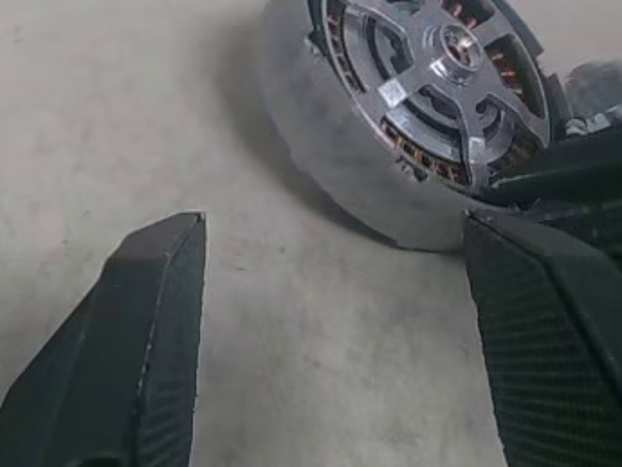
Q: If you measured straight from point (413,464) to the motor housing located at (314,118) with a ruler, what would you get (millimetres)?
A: 73 millimetres.
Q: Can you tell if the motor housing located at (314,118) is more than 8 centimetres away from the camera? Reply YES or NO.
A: YES.
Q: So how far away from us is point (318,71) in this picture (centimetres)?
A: 15.4 centimetres.
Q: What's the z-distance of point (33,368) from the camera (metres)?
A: 0.069 metres.
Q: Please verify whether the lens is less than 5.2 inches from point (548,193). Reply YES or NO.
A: NO.
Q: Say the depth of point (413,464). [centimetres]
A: 13.9 centimetres.
